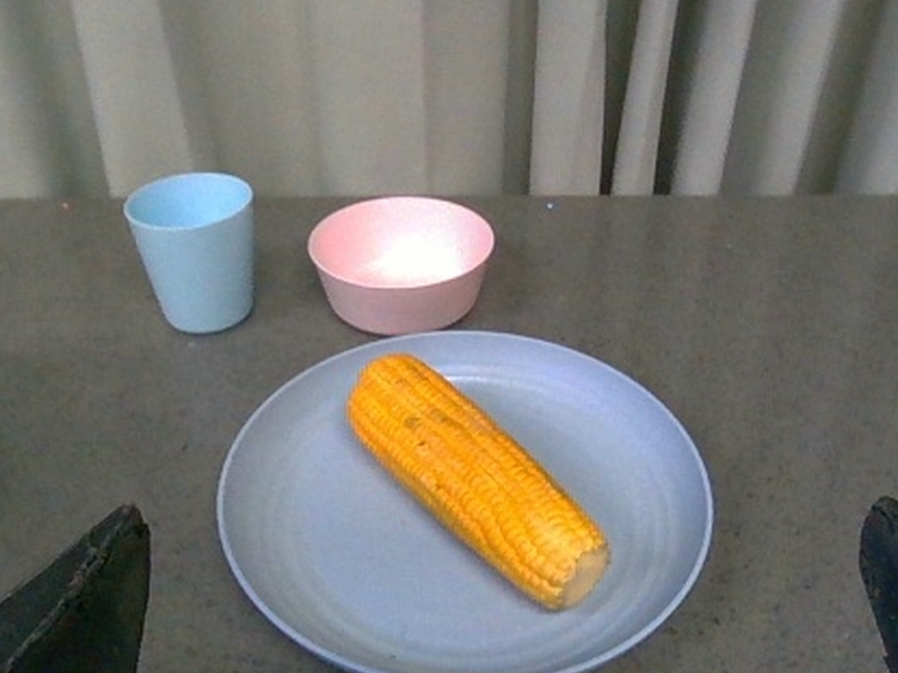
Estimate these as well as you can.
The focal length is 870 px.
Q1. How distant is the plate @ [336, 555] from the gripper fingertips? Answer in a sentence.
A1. Distance from the claw tips to the plate is estimated at 30.0 centimetres.

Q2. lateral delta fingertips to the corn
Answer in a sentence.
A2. The side-to-side move that centers the gripper on the corn is 0.6 centimetres to the left.

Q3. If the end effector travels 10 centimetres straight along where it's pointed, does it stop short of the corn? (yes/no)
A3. yes

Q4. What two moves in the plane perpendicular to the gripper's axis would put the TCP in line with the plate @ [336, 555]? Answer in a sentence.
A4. The in-plane displacement from the gripper axis to the plate @ [336, 555] amounts to 5.1 centimetres to the left and 21.0 centimetres down.

